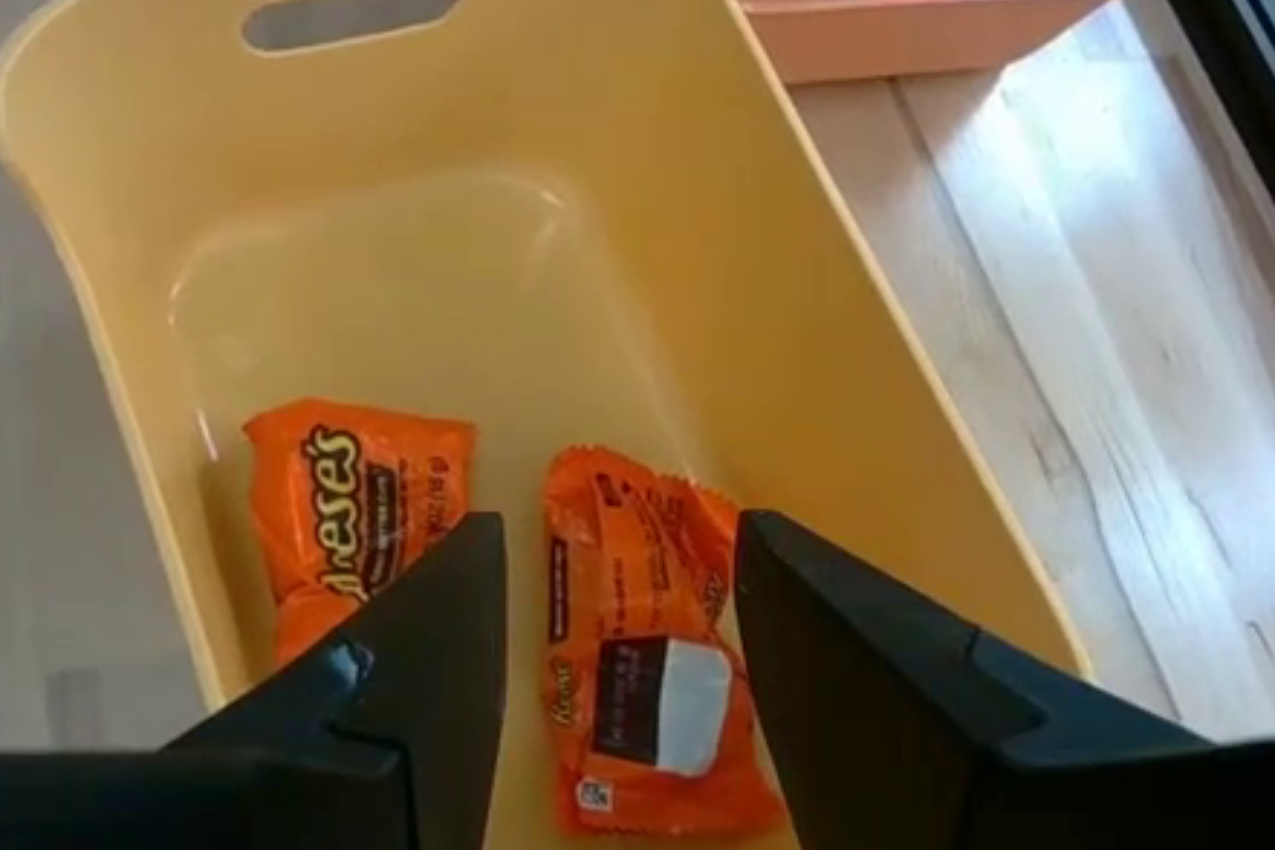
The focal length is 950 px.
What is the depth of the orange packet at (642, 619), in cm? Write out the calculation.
True size ≈ 8.2 cm
Endpoints: (620, 454), (671, 832)
Apparent size = √((671 − 620)² + (832 − 454)²) = 381 px
Distance from the camera = focal length × true size ÷ apparent size = 950 × 8.2 ÷ 381 = 20.4 cm
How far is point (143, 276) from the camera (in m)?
0.211
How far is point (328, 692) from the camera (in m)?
0.065
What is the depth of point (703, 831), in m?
0.200
